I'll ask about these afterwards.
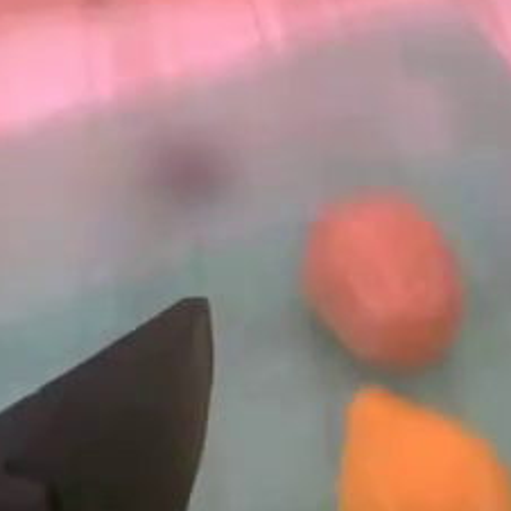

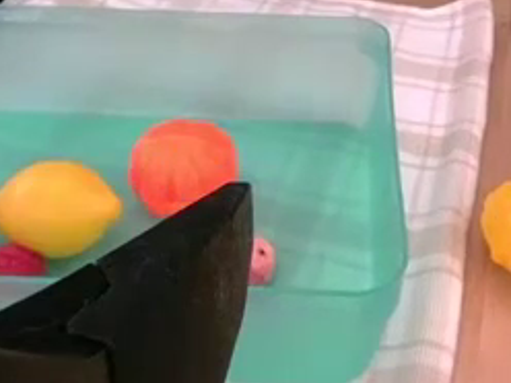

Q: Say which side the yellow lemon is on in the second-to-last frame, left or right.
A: right
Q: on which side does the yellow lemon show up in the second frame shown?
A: left
